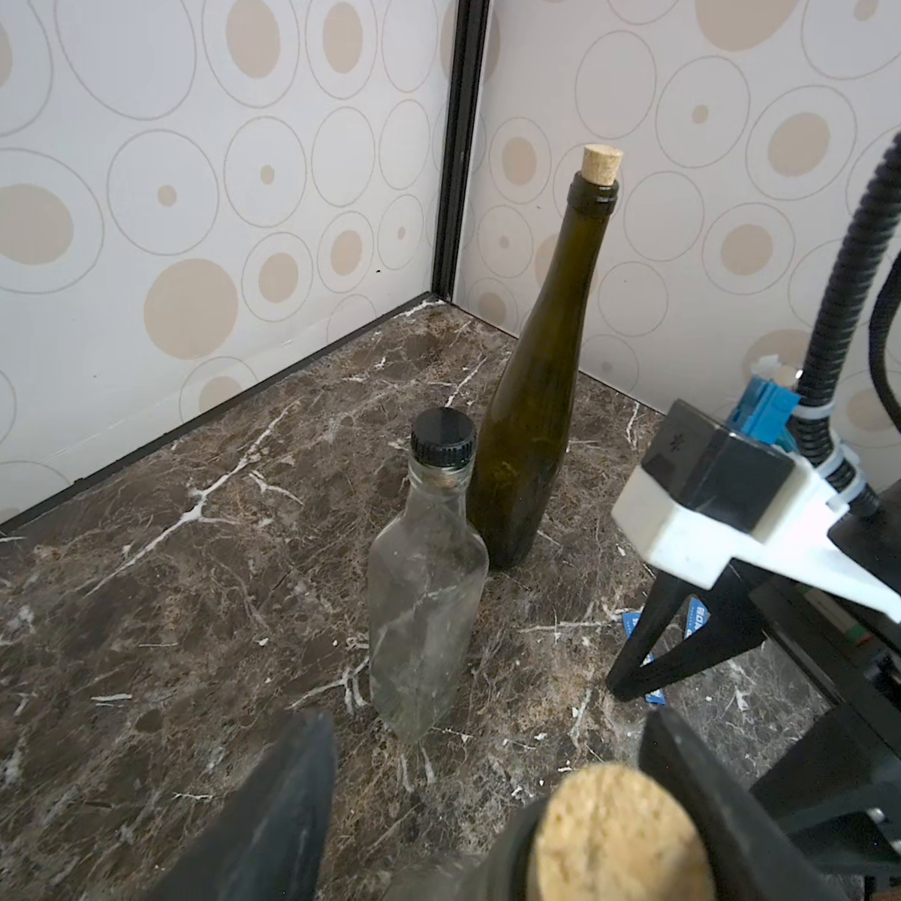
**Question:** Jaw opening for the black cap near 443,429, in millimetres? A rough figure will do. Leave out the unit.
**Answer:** 27

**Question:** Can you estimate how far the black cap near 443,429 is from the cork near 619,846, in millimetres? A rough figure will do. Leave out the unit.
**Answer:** 165

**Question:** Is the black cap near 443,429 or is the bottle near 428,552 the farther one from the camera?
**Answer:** bottle

